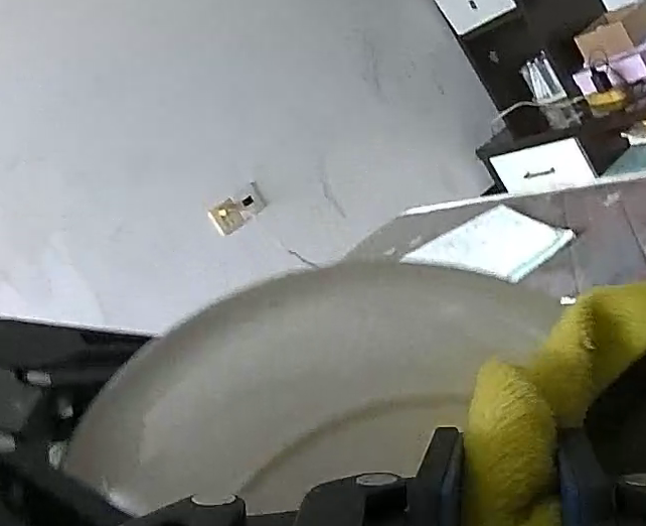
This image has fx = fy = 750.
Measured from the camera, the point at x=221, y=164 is 2.38 metres away.
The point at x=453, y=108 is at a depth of 2.79 metres.
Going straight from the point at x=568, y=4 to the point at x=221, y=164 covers 1.37 metres.
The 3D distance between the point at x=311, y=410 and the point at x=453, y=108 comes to 2.72 metres.
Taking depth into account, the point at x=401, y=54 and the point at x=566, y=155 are 0.72 metres apart.
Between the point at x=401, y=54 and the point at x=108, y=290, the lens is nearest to the point at x=108, y=290.
